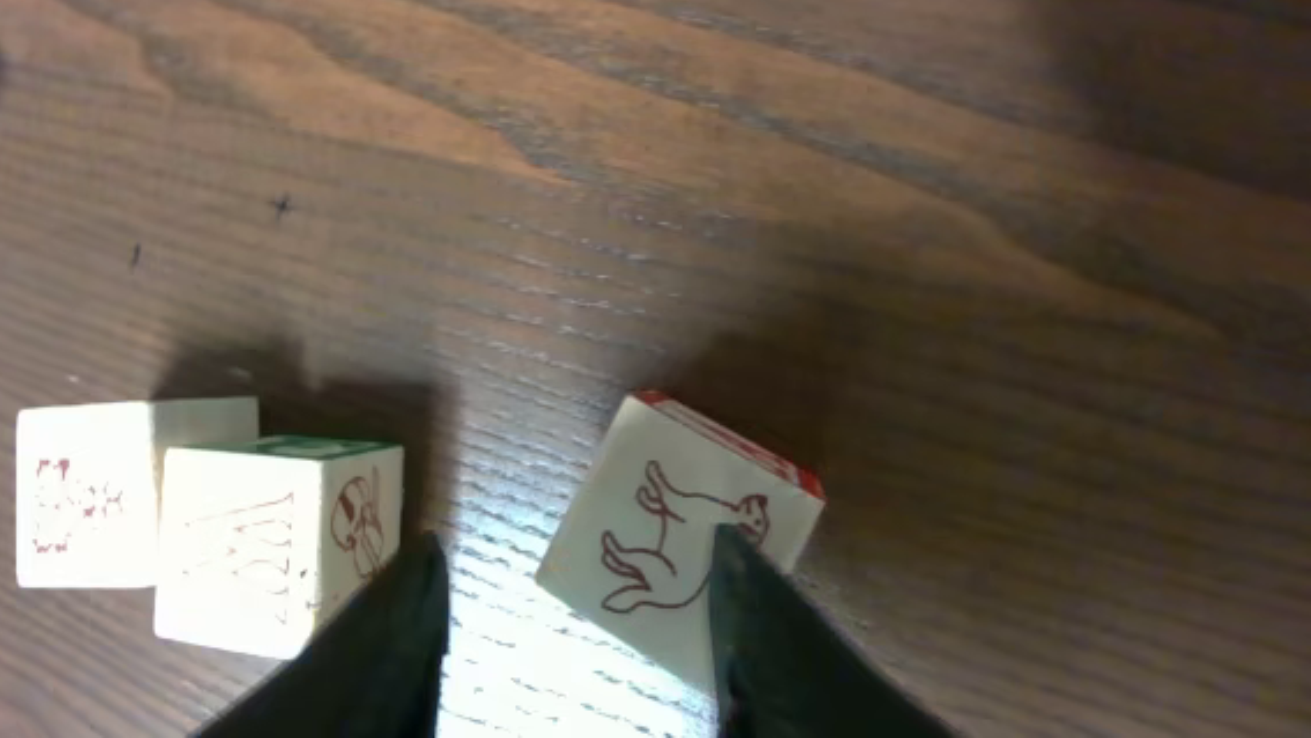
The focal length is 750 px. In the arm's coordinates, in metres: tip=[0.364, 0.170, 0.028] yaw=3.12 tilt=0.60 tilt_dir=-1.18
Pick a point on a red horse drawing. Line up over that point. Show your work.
Red horse drawing: pixel (669, 530)
Spot straight below the gripper: (587, 571)
Error right in the picture ≈ 0.012 m
Error up in the picture ≈ 0.006 m
Picture right, in the arm's axes = (cos(yaw), sin(yaw)) = (cos(3.12), sin(3.12)) = (-1.000, 0.022)
Picture up, in the arm's axes = (-sin(yaw), cos(yaw)) = (-0.022, -1.000)
Move = error right × picture right + error up × picture up = 0.012 × (-1.000, 0.022) + 0.006 × (-0.022, -1.000) = (-0.012, -0.006) m
New position = tip + move = (0.364, 0.170) + (-0.012, -0.006) = (0.352, 0.164) m
Length of the move = √((-0.012)² + (-0.006)²) = 0.013 m
Lined up to begin with (within 0.02 m)? 0.013 < 0.02, so yes
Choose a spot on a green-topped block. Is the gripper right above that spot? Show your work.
Green-topped block: pixel (276, 542)
Spot straight below the gripper: (587, 571)
Error right in the picture ≈ -0.048 m
Error up in the picture ≈ 0.002 m
Picture right, in the arm's axes = (cos(yaw), sin(yaw)) = (cos(3.12), sin(3.12)) = (-1.000, 0.022)
Picture up, in the arm's axes = (-sin(yaw), cos(yaw)) = (-0.022, -1.000)
Move = error right × picture right + error up × picture up = -0.048 × (-1.000, 0.022) + 0.002 × (-0.022, -1.000) = (0.048, -0.003) m
New position = tip + move = (0.364, 0.170) + (0.048, -0.003) = (0.412, 0.167) m
Length of the move = √(0.048² + (-0.003)²) = 0.048 m
Lined up (within 0.02 m)? 0.048 ≥ 0.02, so no
